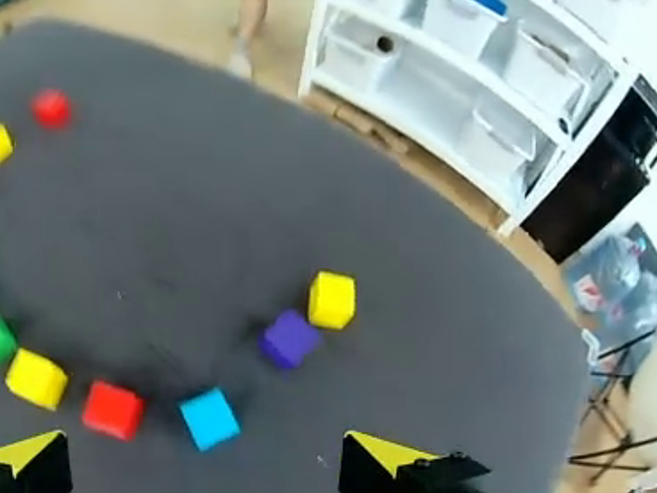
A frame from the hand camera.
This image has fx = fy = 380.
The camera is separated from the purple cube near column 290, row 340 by 266 millimeters.
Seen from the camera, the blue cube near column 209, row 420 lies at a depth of 218 millimeters.
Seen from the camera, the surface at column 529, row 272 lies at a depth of 439 millimeters.
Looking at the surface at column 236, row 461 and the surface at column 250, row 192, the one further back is the surface at column 250, row 192.
